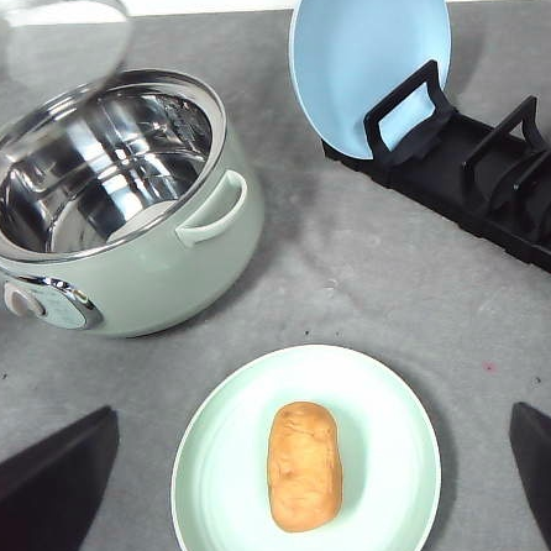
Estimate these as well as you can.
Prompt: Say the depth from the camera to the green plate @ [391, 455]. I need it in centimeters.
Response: 41.7

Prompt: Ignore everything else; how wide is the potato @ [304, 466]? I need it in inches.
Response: 2.0

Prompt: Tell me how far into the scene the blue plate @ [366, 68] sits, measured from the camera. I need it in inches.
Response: 22.4

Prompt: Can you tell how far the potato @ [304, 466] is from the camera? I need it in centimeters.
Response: 38.0

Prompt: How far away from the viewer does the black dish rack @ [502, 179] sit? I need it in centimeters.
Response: 52.6

